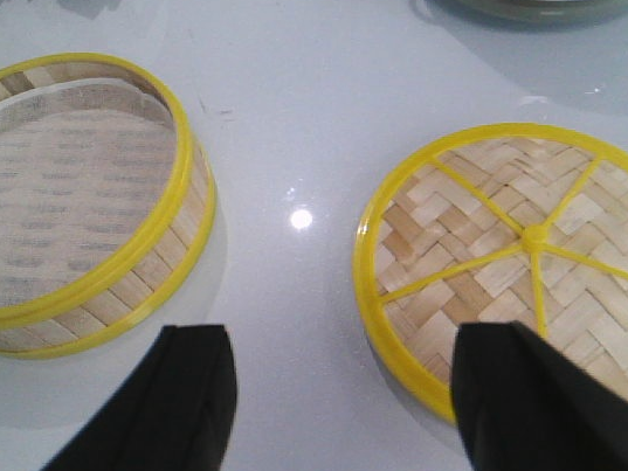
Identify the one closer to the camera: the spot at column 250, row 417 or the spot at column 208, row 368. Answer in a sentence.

The closer one is the spot at column 208, row 368.

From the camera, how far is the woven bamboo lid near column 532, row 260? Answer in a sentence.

Its depth is about 0.341 metres.

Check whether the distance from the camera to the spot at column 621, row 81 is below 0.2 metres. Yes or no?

No.

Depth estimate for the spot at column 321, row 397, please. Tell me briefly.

Maybe 0.360 metres.

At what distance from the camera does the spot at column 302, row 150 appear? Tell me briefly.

0.455 metres.

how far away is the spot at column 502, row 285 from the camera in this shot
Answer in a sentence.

I'd estimate 0.340 metres.

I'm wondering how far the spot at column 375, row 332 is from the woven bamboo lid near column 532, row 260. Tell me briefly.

About 0.103 metres, straight-line.

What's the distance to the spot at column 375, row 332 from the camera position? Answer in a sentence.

The spot at column 375, row 332 sits about 0.356 metres away.

